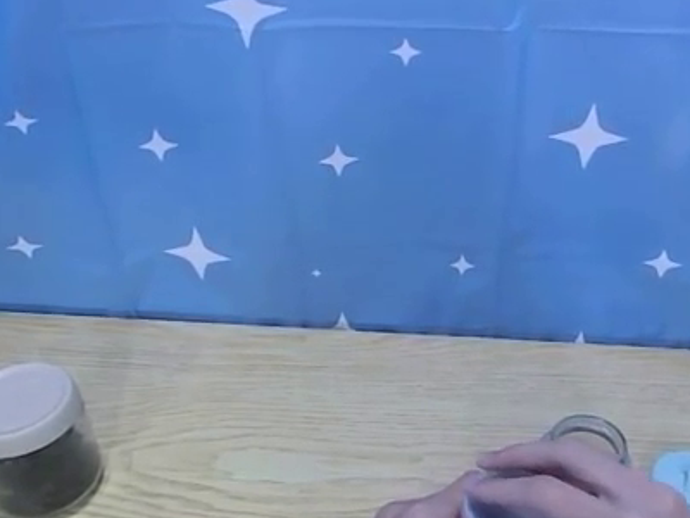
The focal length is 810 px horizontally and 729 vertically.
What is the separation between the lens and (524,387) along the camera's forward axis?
760 millimetres

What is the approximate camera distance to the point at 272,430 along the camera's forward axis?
0.726 m

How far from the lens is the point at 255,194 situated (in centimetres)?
74.6

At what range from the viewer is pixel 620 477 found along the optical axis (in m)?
0.417

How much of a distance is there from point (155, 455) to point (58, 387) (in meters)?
0.121

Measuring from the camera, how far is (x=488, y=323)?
31.61 inches

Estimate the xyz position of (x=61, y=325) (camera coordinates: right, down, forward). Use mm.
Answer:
(-278, 70, 852)

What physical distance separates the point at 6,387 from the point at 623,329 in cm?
54.0

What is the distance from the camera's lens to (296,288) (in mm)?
802

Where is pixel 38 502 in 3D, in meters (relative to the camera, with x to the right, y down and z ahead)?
(-0.225, 0.199, 0.655)

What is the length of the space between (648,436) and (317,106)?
1.381ft

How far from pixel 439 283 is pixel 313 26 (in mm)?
296

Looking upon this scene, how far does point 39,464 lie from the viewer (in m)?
0.636

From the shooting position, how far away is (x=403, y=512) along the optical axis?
487 millimetres

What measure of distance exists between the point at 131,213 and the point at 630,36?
47.3cm

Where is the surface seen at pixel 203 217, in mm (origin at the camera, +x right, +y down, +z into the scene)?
(-129, -44, 769)

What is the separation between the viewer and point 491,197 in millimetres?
712
